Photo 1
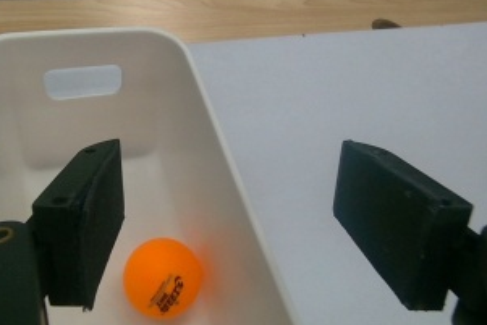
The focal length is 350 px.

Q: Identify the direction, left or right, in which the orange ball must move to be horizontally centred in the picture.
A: Right.
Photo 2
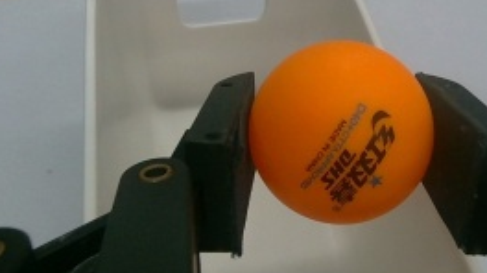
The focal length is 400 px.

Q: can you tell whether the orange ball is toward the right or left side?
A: Right.
